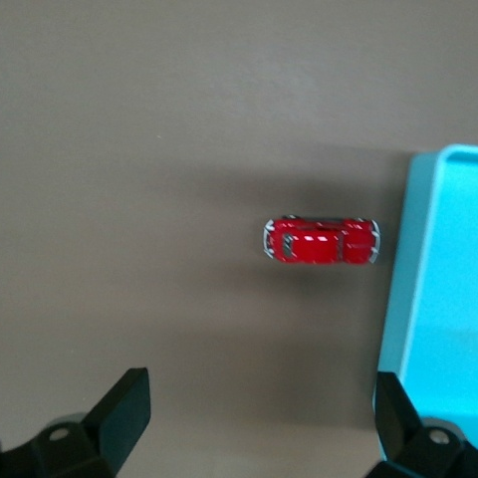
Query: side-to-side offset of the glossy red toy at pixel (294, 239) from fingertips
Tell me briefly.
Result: Estimate: 1.6 cm right.
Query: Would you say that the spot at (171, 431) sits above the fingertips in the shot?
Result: No.
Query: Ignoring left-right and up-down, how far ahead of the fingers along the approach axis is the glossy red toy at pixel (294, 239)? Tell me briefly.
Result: Roughly 21.2 cm ahead of the tips.
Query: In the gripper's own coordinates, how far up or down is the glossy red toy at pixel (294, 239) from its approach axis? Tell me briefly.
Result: Roughly 3.6 cm up.
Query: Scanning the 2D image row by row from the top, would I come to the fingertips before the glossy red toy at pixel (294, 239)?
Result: No.
